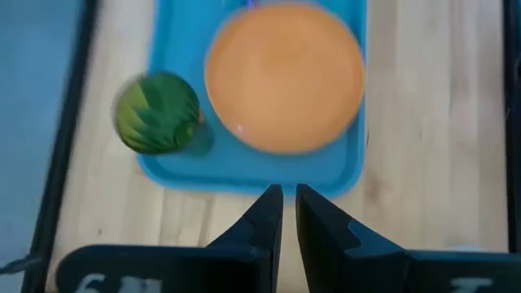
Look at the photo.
I'm about to grab the cup seen at [157, 113]. How wide is it? Tell me briefly.
=> Best guess: 9.0 cm.
